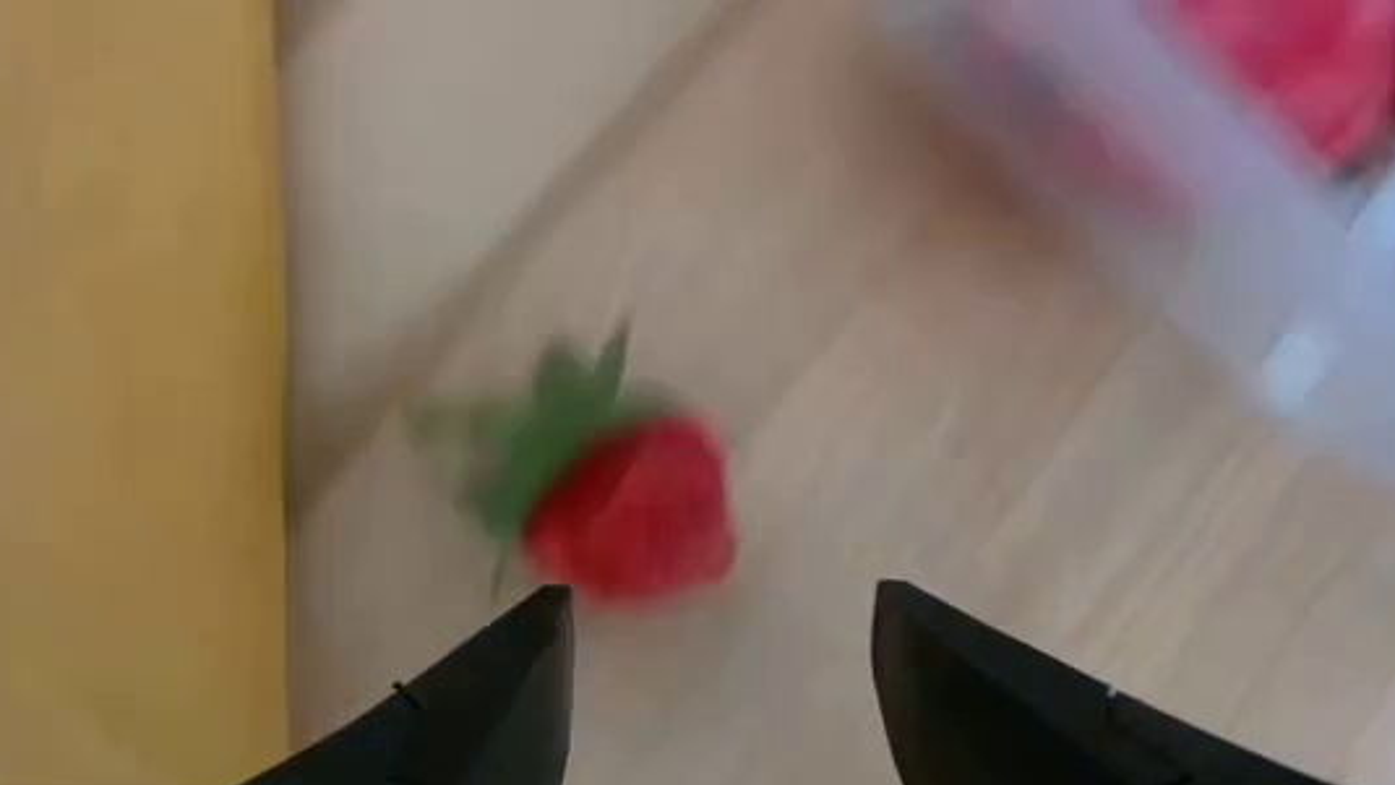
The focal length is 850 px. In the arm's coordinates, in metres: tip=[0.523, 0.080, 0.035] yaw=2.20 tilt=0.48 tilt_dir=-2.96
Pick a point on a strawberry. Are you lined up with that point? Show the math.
Strawberry: at (634, 509)
Spot straight below the gripper: (659, 599)
Offset right in the image ≈ -0.009 m
Offset up in the image ≈ 0.014 m
Image right, in the arm's axes = (cos(yaw), sin(yaw)) = (cos(2.20), sin(2.20)) = (-0.589, 0.808)
Image up, in the arm's axes = (-sin(yaw), cos(yaw)) = (-0.808, -0.589)
Move = offset right × image right + offset up × image up = -0.009 × (-0.589, 0.808) + 0.014 × (-0.808, -0.589) = (-0.006, -0.016) m
Target = tip + move = (0.523, 0.080) + (-0.006, -0.016) = (0.517, 0.064) m
Distance to move = √((-0.006)² + (-0.016)²) = 0.017 m
Lined up (within 0.02 m)? 0.017 < 0.02, so yes
